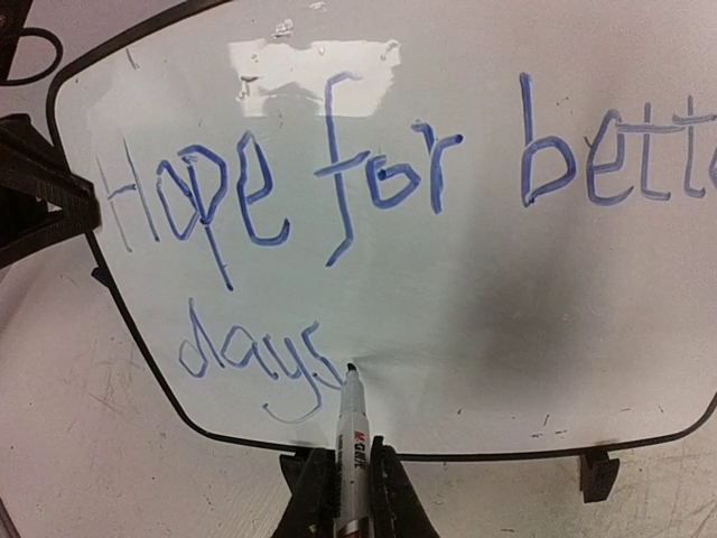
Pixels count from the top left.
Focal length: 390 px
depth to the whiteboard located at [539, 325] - 0.12 m
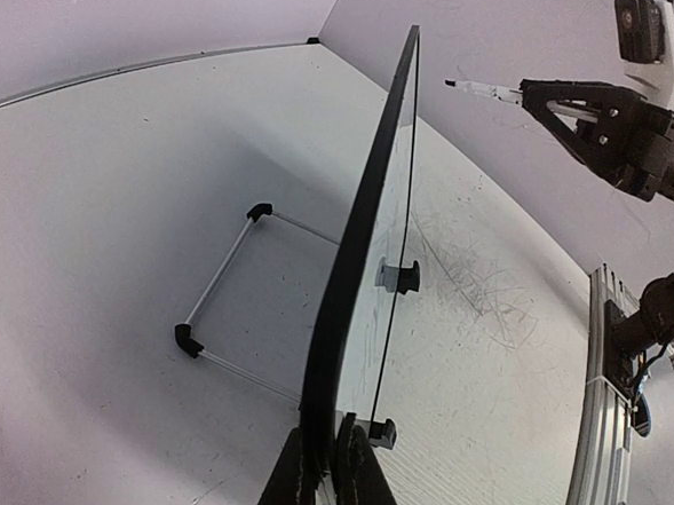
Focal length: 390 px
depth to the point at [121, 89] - 0.39 m
